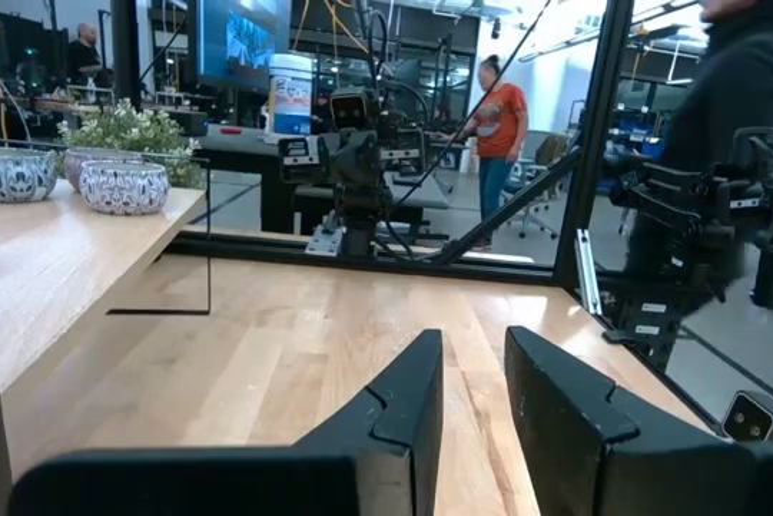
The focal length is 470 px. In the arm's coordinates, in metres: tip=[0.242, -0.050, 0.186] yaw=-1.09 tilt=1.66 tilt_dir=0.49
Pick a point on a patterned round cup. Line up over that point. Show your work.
Patterned round cup: at (123, 187)
Spot straight below the gripper: below the image
Gap right in the image ≈ -0.247 m
Gap up in the image ≈ 0.260 m
Image right, in the arm's axes = (cos(yaw), sin(yaw)) = (cos(-1.09), sin(-1.09)) = (0.462, -0.887)
Image up, in the arm's axes = (-sin(yaw), cos(yaw)) = (0.887, 0.462)
Move = gap right × image right + gap up × image up = -0.247 × (0.462, -0.887) + 0.260 × (0.887, 0.462) = (0.117, 0.339) m
New position = tip + move = (0.242, -0.050) + (0.117, 0.339) = (0.359, 0.289) m
Distance to move = √(0.117² + 0.339²) = 0.359 m
Lined up already (within 0.02 m)? 0.359 ≥ 0.02, so no
